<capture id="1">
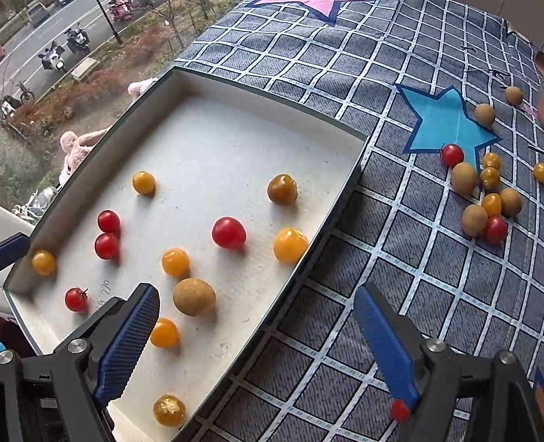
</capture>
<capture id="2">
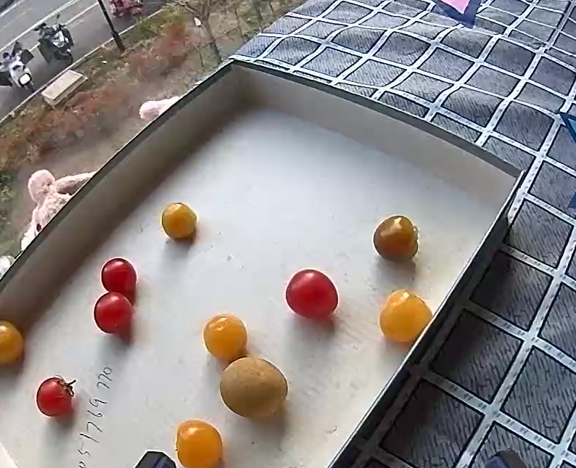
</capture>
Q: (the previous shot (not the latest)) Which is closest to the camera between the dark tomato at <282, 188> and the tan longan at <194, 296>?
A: The tan longan
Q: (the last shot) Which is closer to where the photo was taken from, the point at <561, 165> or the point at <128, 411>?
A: The point at <128, 411>
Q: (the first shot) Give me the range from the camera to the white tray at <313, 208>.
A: 0.219 m
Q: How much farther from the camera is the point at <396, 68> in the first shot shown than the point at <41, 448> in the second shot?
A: 0.081 m
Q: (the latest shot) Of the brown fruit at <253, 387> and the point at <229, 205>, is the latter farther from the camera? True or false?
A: True
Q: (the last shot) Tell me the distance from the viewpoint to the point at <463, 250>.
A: 0.224 m
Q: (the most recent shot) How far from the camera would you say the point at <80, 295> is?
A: 0.248 m
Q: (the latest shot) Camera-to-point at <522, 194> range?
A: 0.243 m
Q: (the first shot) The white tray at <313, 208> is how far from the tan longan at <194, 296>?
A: 0.109 m
